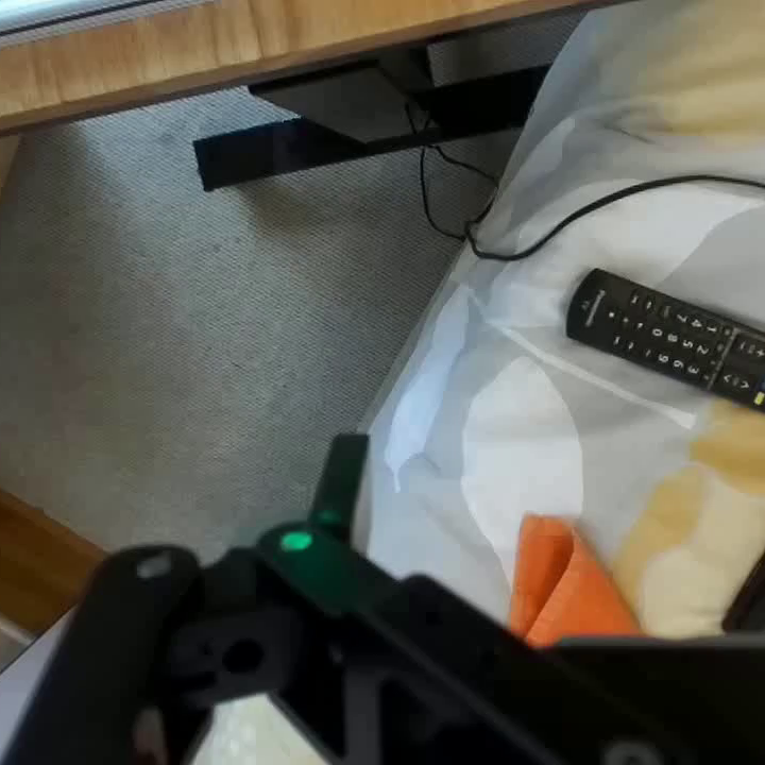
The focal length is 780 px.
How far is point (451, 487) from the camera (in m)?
0.587
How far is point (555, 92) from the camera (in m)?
0.560
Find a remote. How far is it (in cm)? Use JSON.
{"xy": [730, 359], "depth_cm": 51.7}
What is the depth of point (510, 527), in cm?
58.0
